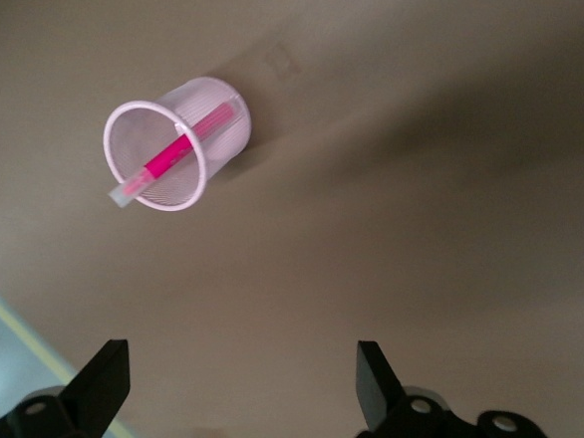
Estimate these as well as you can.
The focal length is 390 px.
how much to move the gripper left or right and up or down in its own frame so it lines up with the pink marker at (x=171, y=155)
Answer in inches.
left: 2.5, up: 3.4
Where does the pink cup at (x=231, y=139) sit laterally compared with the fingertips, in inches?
left: 0.8
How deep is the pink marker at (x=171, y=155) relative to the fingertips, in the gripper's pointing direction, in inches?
5.3
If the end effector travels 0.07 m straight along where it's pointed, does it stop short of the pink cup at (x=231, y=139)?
yes
